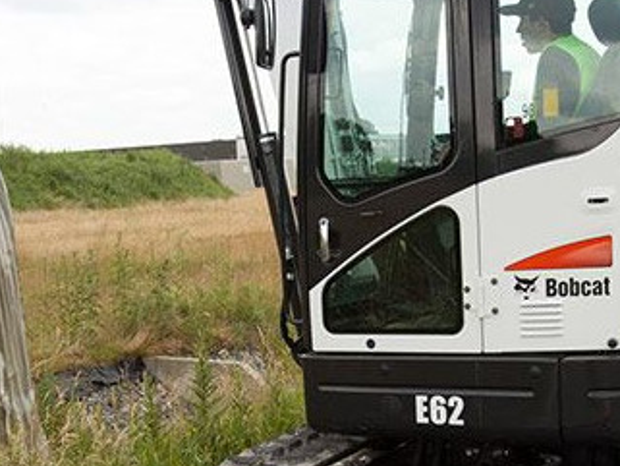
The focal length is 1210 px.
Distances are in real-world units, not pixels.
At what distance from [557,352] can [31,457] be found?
2.55 meters

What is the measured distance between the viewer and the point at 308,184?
16.9 feet

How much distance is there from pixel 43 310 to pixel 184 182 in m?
44.5

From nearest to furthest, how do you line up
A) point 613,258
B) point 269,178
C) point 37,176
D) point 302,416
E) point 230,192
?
point 613,258 → point 269,178 → point 302,416 → point 37,176 → point 230,192

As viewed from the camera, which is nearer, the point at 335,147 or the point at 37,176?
the point at 335,147

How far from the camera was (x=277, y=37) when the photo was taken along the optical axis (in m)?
6.19

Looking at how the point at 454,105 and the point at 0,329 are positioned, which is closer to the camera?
the point at 454,105

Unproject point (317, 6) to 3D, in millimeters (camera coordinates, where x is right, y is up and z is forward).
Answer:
(32, 945, 5088)

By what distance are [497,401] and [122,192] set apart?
4739 centimetres

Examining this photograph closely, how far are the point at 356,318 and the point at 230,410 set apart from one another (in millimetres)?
2201

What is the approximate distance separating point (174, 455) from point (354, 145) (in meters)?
2.05

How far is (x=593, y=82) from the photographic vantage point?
4695 millimetres

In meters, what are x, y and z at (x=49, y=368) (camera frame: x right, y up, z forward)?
(-2.19, -1.13, 10.07)

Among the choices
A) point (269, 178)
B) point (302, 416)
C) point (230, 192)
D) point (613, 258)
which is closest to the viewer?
point (613, 258)

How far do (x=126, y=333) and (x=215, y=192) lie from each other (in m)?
46.8

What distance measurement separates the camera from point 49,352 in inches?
413

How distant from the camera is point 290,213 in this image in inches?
228

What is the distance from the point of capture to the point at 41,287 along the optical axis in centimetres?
1348

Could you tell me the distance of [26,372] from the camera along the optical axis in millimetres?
7337

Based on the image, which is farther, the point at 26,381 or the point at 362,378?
the point at 26,381

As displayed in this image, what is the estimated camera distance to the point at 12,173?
4734cm

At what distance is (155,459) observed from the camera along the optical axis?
19.5 feet

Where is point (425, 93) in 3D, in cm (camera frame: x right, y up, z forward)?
(47, 56, 492)
